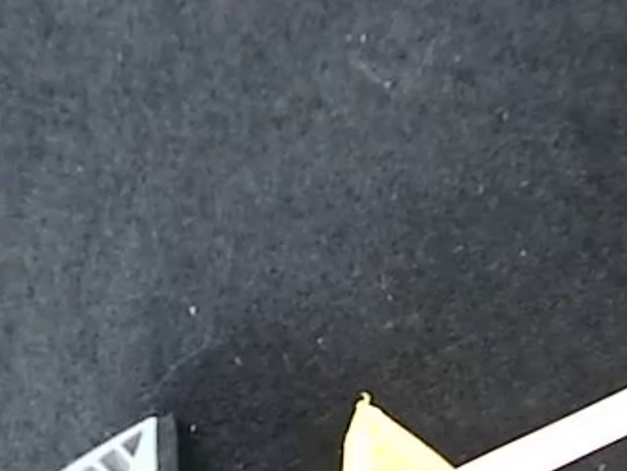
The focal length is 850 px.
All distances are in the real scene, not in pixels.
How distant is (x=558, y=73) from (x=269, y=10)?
0.04m

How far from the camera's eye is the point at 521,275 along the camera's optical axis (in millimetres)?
122

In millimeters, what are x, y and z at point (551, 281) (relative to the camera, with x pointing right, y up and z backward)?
(33, -7, -123)

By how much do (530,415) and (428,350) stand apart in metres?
0.02

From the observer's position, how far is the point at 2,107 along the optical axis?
11.1 cm

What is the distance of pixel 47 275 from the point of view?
0.11 meters

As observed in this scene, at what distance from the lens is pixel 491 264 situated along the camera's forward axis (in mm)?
121

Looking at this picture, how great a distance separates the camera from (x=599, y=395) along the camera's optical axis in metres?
0.12

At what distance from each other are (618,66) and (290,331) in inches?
2.21

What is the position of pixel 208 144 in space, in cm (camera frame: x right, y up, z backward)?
(-1.4, 1.2, -11.5)

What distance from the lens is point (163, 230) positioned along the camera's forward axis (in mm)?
115

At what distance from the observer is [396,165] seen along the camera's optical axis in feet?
0.39

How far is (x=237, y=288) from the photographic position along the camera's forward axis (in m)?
0.12

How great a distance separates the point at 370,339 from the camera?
0.12m

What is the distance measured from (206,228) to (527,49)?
4.9 cm

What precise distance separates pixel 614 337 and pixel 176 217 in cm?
6.4

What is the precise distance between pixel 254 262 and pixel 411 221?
0.88 inches

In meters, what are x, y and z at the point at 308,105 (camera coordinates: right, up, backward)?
(-0.001, 0.017, -0.116)
